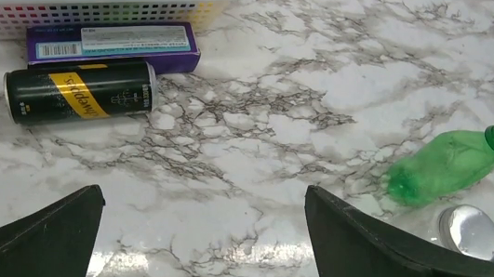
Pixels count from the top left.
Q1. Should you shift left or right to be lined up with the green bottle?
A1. right

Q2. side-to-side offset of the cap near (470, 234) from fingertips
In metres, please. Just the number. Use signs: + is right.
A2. 0.221

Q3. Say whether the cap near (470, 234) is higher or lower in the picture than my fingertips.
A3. Lower.

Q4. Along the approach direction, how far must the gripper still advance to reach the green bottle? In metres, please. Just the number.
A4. 0.141

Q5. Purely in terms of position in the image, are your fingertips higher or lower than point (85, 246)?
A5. Higher.

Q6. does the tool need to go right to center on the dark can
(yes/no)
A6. No.

